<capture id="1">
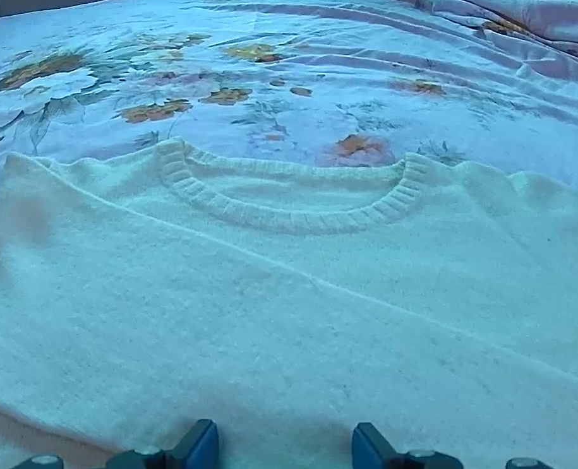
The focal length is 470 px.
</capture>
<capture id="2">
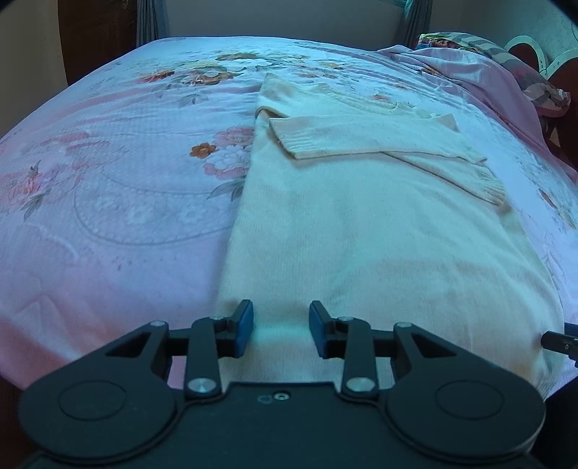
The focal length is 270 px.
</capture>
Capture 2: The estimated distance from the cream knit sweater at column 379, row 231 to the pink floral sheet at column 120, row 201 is 23.8 cm.
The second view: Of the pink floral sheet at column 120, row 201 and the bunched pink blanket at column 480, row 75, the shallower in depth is the pink floral sheet.
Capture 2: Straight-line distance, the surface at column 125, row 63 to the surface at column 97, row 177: 71.2 cm.
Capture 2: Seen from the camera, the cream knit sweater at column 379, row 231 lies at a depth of 21.9 cm.
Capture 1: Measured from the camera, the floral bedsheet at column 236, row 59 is 51.1 cm away.
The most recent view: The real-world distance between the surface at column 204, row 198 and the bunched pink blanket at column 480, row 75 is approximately 103.0 cm.
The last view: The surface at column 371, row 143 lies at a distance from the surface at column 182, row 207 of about 23.6 cm.
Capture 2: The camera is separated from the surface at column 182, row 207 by 21.7 cm.
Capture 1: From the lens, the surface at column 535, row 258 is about 25.1 cm away.
